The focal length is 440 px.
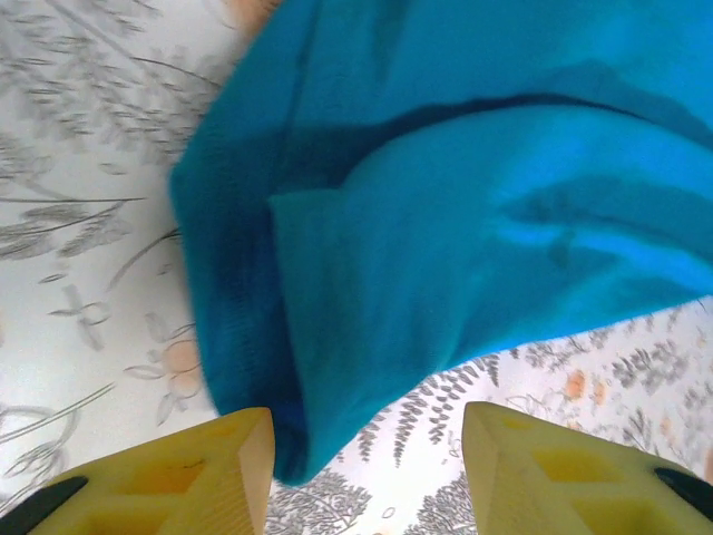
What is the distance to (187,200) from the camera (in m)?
0.14

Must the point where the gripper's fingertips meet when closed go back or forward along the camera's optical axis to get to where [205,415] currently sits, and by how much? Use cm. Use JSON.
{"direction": "forward", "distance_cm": 5.5}

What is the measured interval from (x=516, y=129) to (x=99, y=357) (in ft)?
0.62

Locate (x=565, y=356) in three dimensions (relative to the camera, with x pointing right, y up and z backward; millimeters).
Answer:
(120, -51, -252)

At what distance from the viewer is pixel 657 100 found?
0.845ft

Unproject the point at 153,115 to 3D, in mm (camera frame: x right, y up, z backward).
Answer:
(-65, 48, -135)

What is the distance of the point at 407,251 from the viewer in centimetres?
16.5

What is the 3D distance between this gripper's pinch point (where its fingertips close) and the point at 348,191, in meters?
0.08

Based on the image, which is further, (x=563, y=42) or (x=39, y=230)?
(x=563, y=42)

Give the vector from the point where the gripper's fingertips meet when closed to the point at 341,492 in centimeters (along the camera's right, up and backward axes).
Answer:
(-1.0, -5.9, -8.6)

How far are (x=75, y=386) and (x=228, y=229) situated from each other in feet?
0.22

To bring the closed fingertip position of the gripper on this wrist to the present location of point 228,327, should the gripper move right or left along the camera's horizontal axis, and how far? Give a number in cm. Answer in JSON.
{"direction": "left", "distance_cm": 4.7}

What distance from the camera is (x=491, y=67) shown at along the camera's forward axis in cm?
19.4

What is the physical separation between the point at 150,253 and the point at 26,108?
0.05m

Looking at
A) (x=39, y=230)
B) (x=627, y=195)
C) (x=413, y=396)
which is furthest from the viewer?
(x=627, y=195)

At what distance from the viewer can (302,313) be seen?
13.5 cm

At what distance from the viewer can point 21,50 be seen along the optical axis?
0.12 meters

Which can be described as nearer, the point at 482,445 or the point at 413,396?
the point at 482,445

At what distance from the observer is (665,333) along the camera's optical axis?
0.31 meters

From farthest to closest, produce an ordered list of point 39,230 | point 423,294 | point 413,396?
point 413,396 > point 423,294 > point 39,230

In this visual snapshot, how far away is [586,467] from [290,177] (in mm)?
124

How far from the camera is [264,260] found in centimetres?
15.3

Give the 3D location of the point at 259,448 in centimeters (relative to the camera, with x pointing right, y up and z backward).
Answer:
(-1.9, -3.4, -8.2)

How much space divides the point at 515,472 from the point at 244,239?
0.11 metres

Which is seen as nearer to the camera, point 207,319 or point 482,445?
point 482,445

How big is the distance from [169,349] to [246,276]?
0.03 metres

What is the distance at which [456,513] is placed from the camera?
0.21 meters
